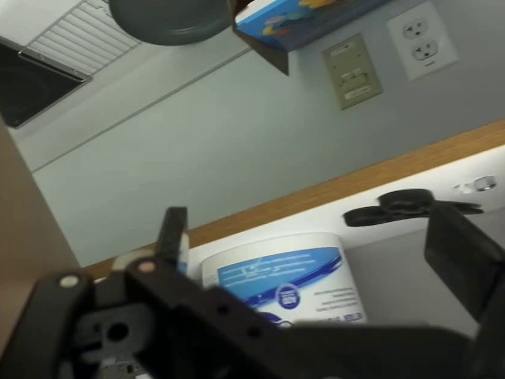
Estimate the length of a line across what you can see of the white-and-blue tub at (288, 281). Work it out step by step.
Physical size ≈ 16.2 cm
Edge pixels: (201, 278), (353, 277)
Size in the image = √((353 - 201)² + (278 - 277)²) = 152 px
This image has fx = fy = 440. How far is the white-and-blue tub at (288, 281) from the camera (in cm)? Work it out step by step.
Depth = focal length · physical size / size in the image = 440 · 16.2 / 152 = 46.9 cm
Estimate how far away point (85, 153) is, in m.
1.15
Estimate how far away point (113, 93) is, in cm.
111.6
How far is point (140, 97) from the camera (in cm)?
105.8
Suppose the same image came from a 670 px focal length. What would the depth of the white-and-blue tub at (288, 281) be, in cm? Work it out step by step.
Depth = focal length · physical size / size in the image = 670 · 16.2 / 152 = 71.4 cm
